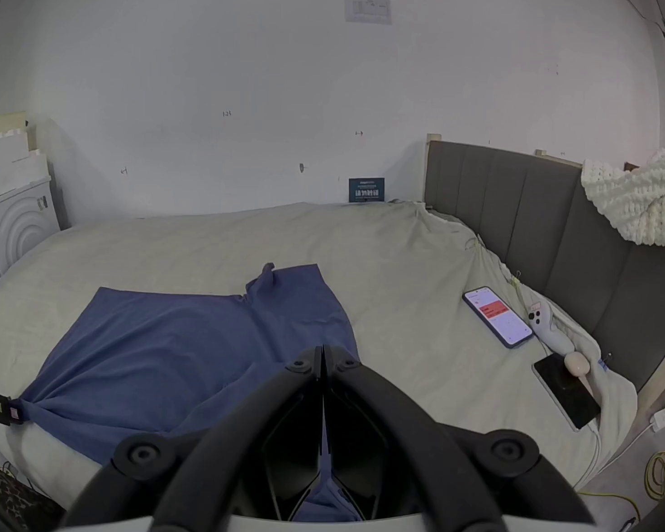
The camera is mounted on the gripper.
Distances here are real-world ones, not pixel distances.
Prompt: What's the length of the vector from pixel (x=133, y=114) to pixel (x=136, y=213)?
Response: 538 millimeters

Prompt: Depth to pixel (x=322, y=119), please.
Response: 1024 millimeters

Prompt: Estimate the distance from the camera to pixel (x=133, y=114).
Response: 875 millimeters

Prompt: Where along the depth axis is pixel (x=136, y=213), counting from the camera?
Response: 1122 millimeters

Prompt: distance camera pixel (x=217, y=368)
Response: 369 millimeters

Prompt: Which of pixel (x=402, y=268) or pixel (x=211, y=79) is the shorter distance from the camera?
Response: pixel (x=402, y=268)

Prompt: How far does pixel (x=481, y=238) lie from the point of view of this shot?
Response: 698 millimeters

